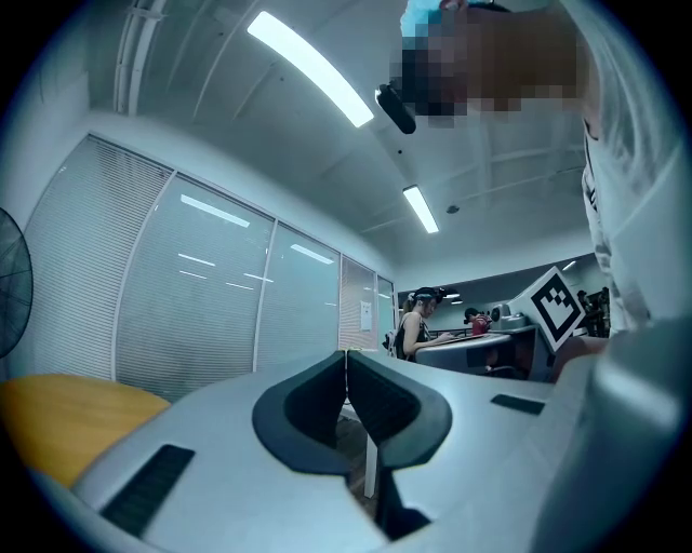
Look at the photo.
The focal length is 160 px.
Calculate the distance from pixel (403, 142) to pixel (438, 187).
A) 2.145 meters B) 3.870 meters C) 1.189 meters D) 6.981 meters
C)
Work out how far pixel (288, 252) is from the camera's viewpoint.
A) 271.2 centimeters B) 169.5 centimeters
B)
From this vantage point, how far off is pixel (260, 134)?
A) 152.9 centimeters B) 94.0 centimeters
A)
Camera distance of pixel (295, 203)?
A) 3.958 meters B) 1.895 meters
B)
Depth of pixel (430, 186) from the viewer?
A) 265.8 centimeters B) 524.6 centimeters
A)
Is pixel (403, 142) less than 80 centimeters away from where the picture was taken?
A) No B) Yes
A)
